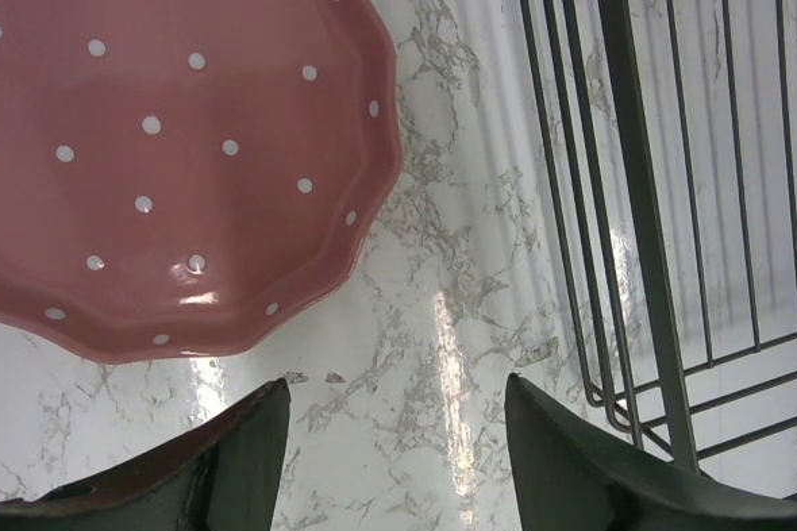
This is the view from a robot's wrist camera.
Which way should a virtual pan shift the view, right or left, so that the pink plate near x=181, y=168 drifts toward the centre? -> Left
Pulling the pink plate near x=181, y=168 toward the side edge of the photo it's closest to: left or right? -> Left
